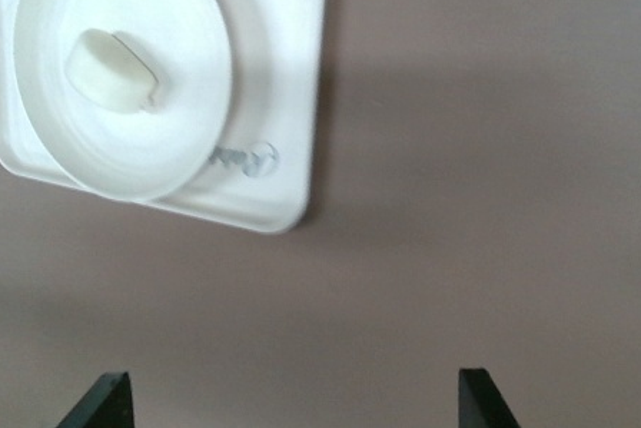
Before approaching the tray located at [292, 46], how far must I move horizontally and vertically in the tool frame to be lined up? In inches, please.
Left: 0.6 inches and up: 4.9 inches.
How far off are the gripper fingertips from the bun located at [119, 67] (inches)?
12.1 inches.
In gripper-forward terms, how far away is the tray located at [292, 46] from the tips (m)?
0.228 metres.
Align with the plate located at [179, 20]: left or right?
Left.
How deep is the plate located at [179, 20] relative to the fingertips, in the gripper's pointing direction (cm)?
25.9 centimetres.
